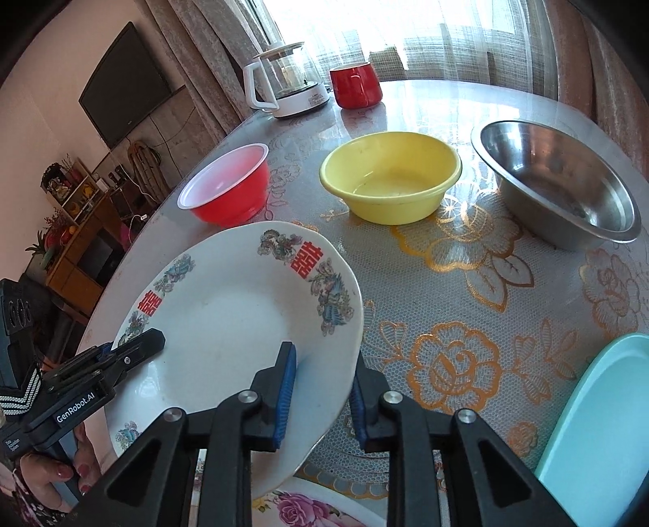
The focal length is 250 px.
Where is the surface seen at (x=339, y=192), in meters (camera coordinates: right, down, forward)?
(0.014, -0.063, 0.166)

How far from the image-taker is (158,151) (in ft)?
4.08

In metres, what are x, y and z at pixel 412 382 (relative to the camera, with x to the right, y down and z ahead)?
(0.051, 0.054, 0.123)

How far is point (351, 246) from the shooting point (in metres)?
0.19

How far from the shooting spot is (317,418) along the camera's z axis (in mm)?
91

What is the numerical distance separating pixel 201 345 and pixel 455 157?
0.24 meters

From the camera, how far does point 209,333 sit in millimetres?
172

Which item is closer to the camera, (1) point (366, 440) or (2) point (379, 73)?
(1) point (366, 440)

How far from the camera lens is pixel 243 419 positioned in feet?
0.22

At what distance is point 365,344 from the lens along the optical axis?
0.14 m

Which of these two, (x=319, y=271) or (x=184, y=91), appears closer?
(x=319, y=271)

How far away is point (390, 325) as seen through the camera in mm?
146

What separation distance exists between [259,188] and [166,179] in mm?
1712

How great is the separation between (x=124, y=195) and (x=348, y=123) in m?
2.09

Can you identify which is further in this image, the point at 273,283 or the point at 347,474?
the point at 273,283

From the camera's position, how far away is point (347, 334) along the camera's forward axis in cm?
10.7

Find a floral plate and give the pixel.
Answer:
(308, 506)

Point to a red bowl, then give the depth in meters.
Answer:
(231, 190), 0.204 meters

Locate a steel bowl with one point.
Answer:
(555, 190)

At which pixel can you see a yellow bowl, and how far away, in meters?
[391, 182], 0.216 meters

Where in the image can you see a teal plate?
(600,413)

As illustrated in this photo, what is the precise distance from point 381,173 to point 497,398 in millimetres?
213
